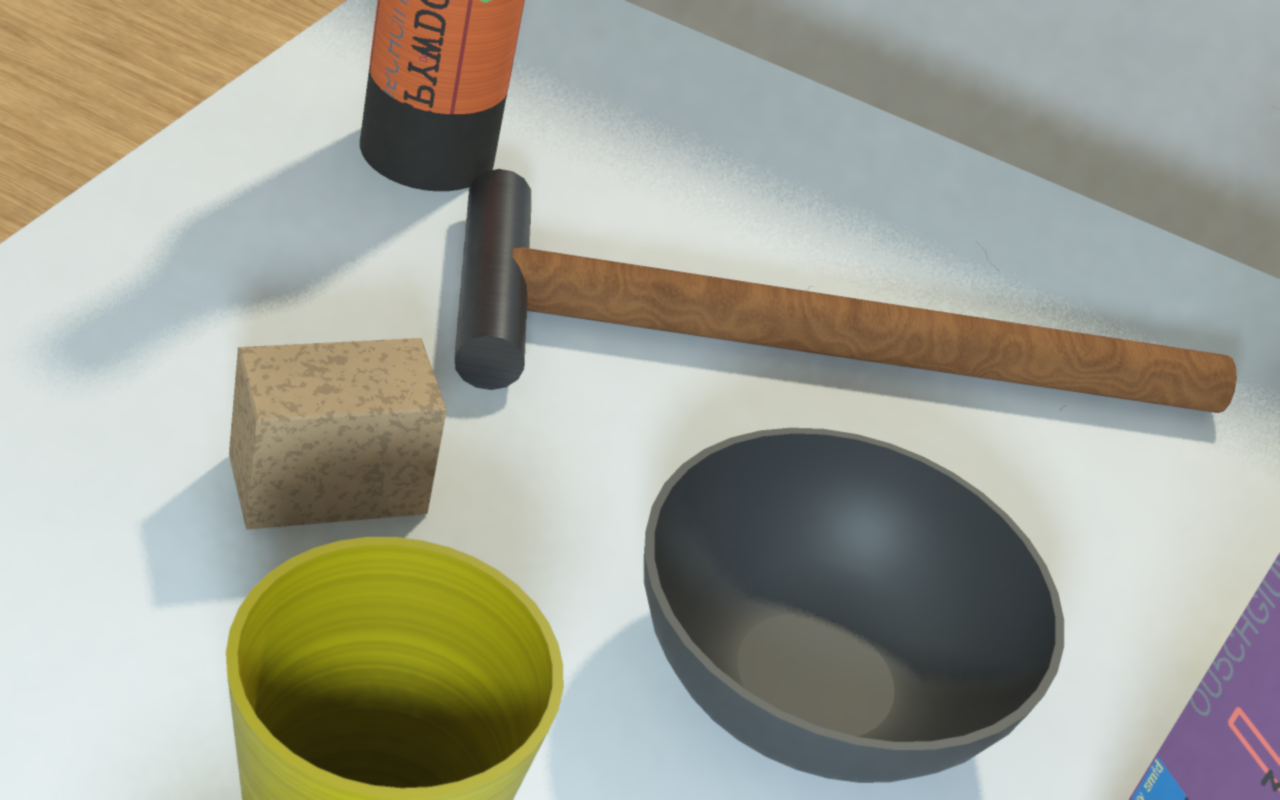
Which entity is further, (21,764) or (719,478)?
(719,478)

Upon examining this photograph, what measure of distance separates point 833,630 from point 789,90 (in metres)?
0.36

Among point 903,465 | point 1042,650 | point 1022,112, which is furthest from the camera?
point 1022,112

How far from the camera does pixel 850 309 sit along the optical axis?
77.0 cm

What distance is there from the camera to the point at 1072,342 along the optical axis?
0.78m

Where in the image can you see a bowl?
(848,604)

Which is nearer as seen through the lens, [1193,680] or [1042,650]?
[1042,650]

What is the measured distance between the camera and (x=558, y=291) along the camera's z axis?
75.1 cm

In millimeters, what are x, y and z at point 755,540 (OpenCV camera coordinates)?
(41, 50, 669)

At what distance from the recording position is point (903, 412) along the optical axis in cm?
76.8

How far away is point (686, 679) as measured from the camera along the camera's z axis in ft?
1.93

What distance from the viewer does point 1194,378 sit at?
790 mm

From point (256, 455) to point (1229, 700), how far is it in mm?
314

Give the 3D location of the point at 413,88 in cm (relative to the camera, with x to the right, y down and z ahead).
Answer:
(-9.4, -12.9, 78.3)

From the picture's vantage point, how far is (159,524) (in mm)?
641

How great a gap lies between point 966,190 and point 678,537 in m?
0.33

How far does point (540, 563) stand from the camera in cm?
66.4

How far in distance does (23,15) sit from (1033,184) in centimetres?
136.6
